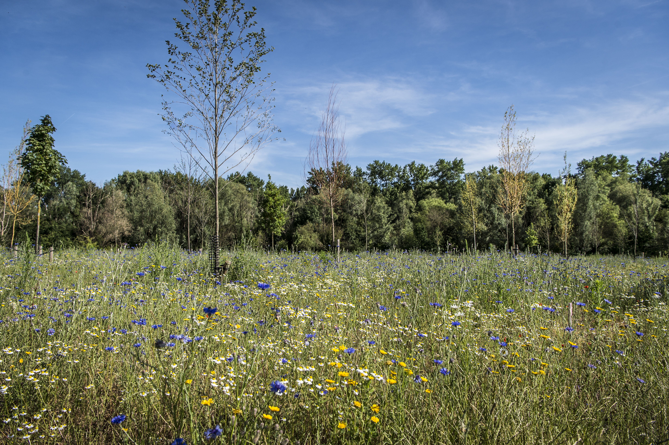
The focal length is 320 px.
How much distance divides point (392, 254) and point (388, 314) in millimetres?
4990

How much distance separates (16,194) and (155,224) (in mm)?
12949

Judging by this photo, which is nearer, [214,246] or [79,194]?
[214,246]

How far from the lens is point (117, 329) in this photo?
276 cm

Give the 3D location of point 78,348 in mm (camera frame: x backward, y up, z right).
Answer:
(-2352, -937, -1901)

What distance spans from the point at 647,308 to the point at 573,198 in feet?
62.7

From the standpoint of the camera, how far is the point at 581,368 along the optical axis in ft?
8.25

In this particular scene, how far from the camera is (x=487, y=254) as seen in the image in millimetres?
6934

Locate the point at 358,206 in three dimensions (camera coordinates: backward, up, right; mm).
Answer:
(-30656, 1570, 2332)

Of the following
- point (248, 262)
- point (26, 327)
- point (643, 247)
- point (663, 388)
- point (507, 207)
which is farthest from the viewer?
point (643, 247)

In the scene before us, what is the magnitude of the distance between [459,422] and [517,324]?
7.26 feet

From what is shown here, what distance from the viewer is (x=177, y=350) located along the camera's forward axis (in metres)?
2.15

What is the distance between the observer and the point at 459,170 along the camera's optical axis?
50.0 m

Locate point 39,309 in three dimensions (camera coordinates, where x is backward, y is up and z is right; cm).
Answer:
(-330, -91, -308)

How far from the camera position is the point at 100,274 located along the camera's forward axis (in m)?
5.25

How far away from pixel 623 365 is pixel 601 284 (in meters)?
1.98

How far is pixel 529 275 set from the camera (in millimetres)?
5746

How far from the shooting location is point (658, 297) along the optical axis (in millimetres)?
4359

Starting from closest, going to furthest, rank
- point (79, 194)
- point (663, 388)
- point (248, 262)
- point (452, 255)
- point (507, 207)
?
point (663, 388) → point (248, 262) → point (452, 255) → point (507, 207) → point (79, 194)

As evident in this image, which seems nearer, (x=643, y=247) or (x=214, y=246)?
(x=214, y=246)

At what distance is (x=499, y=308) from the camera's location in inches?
158

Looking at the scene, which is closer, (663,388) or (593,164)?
(663,388)

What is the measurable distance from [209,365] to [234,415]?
1057 mm
